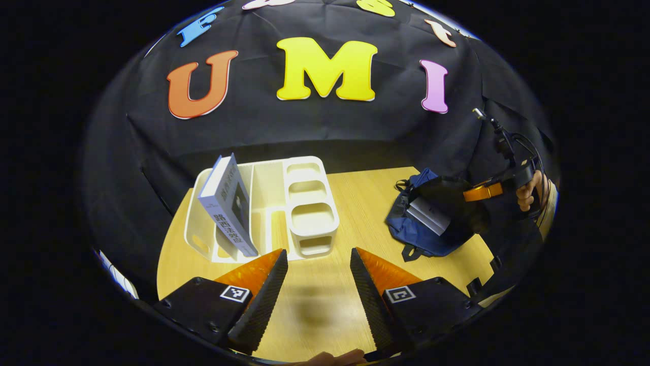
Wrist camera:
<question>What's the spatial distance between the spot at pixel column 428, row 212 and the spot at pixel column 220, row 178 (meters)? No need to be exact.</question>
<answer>About 0.59 m.</answer>
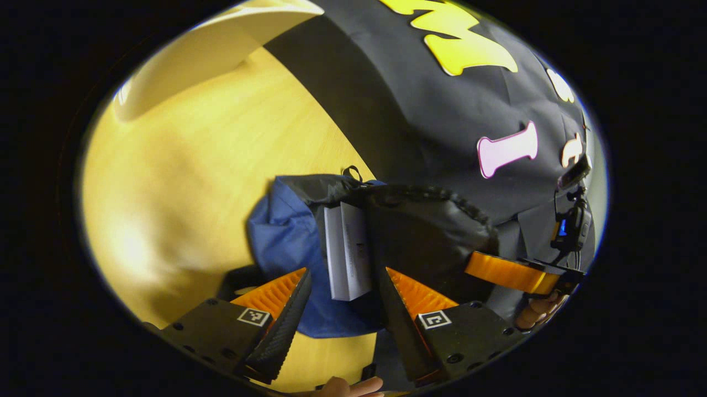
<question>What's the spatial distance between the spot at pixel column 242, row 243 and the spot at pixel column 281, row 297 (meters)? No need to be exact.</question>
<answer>About 0.11 m.</answer>
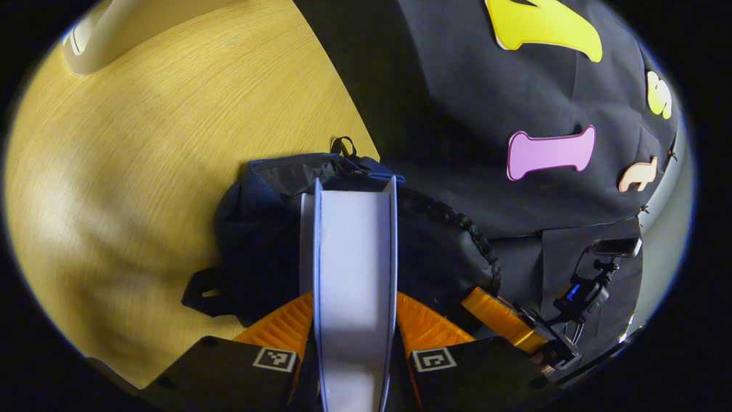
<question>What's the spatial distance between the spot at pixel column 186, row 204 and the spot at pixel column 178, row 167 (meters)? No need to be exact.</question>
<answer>About 0.04 m.</answer>
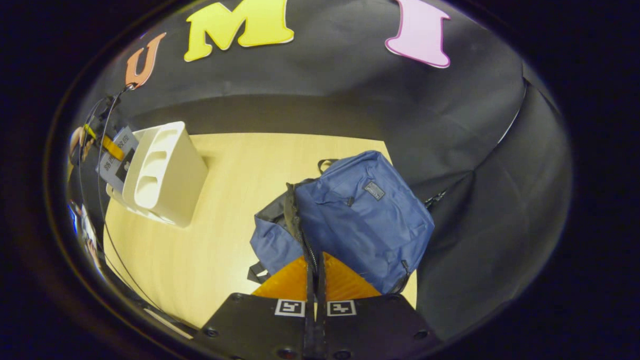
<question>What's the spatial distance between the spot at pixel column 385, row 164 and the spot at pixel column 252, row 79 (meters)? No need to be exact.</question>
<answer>About 0.43 m.</answer>
